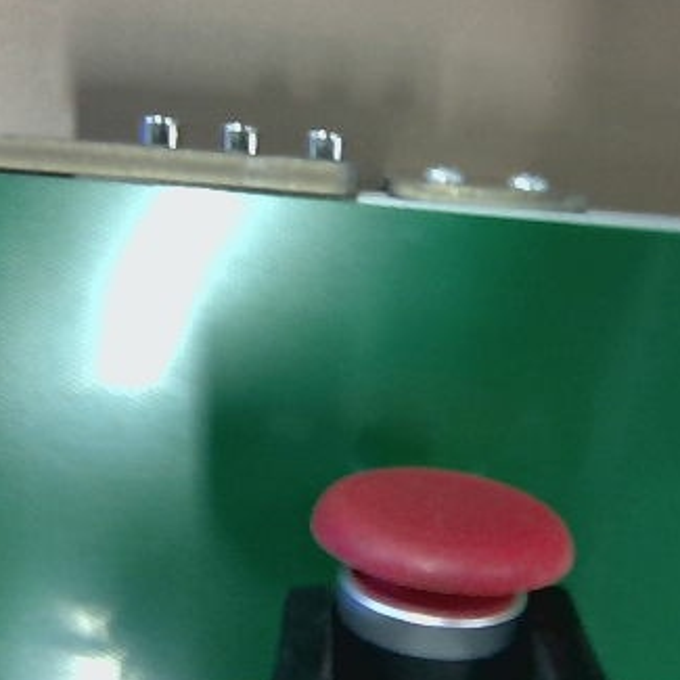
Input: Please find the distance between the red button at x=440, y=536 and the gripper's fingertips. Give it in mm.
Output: The straight-line distance between the gripper tips and the red button at x=440, y=536 is 24 mm.
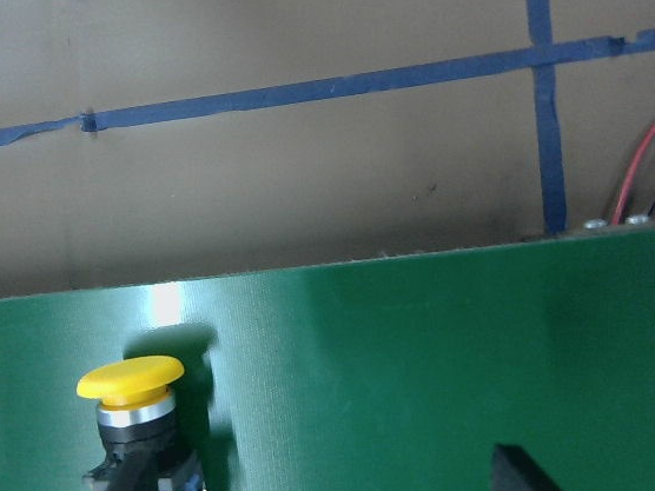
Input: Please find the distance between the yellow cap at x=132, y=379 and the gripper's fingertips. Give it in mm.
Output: The straight-line distance between the gripper tips and the yellow cap at x=132, y=379 is 84 mm.
